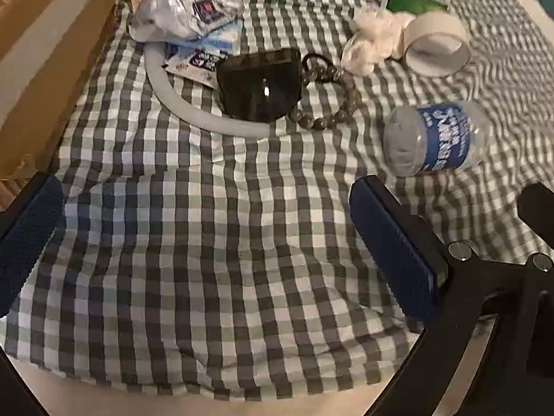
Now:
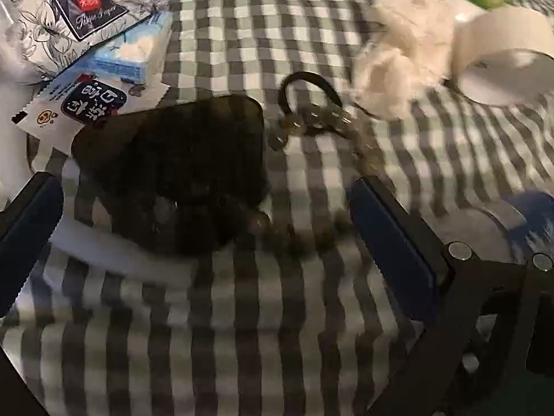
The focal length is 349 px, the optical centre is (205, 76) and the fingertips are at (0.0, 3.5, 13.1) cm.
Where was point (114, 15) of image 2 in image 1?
[219, 16]
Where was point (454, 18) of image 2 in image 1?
[402, 24]
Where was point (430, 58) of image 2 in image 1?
[384, 42]
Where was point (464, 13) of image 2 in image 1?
[407, 21]
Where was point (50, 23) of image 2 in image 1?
[194, 15]
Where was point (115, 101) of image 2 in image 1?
[218, 61]
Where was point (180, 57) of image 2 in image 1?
[248, 44]
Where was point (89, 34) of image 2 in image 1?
[211, 23]
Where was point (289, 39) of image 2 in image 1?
[306, 38]
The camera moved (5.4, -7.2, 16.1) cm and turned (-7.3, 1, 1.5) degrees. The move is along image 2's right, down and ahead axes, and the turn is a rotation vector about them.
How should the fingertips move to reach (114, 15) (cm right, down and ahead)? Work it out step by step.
Same point in image 1: (219, 16)
Lens distortion: small
With the camera's turn undone = (219, 16) rotated by (7.3, -1, -1.5) degrees = (211, -31)
Shift in x = 211 - 114 = 97 px
Pixels from centre = 211 - 205 = 6 px
Depth = (focal length * move right - pixels from centre * move ahead) / shift = (349 * 5.4 - 6 * 16.1) / 97 = (1884.6 - 96.6) / 97 = 1788 / 97 = 18.4 cm
Right of the camera ≈ -5.0 cm
Down from the camera ≈ -3.4 cm
Offset = (right, down, depth) - fingertips = (-5.0, -3.4, 18.4) - (0.0, 3.5, 13.1) = (-5.0, -6.9, 5.3) cm
Between the fingers? no
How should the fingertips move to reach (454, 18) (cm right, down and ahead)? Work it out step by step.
Same point in image 1: (402, 24)
Lens distortion: too large to triangulate
Depth by eye ≈ 18.6 cm
Right of the camera ≈ 16.6 cm
Down from the camera ≈ -3.9 cm
Offset = (right, down, depth) - fingertips = (16.6, -3.9, 18.6) - (0.0, 3.5, 13.1) = (16.6, -7.4, 5.5) cm
Between the fingers? no
